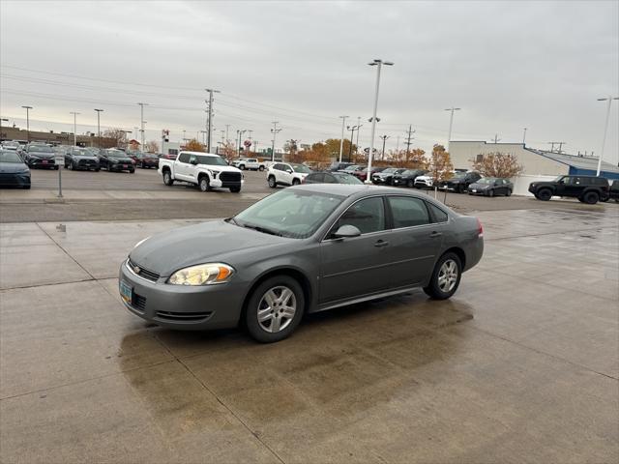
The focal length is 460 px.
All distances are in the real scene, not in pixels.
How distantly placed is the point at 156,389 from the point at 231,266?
120 cm

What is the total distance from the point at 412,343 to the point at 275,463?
2373mm

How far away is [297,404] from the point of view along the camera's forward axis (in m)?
3.48

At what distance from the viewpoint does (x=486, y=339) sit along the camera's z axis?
5.04 meters

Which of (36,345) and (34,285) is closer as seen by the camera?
(36,345)

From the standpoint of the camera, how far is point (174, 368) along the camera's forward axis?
3.94 m

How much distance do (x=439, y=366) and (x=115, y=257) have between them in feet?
18.6

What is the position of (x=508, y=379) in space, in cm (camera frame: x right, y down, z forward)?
(177, 131, 412)

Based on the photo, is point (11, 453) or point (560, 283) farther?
point (560, 283)

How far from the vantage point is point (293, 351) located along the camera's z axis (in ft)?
14.5

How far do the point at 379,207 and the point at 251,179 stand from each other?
3389 cm

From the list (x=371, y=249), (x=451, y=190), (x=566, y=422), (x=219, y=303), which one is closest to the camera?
(x=566, y=422)

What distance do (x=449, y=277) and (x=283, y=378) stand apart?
3348 mm

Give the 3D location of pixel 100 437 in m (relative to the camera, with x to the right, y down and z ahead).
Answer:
(-1.34, 1.31, 2.96)

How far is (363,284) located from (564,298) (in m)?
3.67

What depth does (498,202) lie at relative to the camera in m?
28.9

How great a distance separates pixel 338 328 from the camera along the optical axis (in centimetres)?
510

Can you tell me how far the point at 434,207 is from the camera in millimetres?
6250

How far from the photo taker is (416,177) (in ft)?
122

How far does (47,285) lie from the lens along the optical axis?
235 inches

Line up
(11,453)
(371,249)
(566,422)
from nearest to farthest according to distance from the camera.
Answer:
(11,453)
(566,422)
(371,249)

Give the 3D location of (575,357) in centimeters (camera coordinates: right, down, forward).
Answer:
(270, 127, 471)

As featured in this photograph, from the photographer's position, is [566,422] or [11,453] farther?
[566,422]
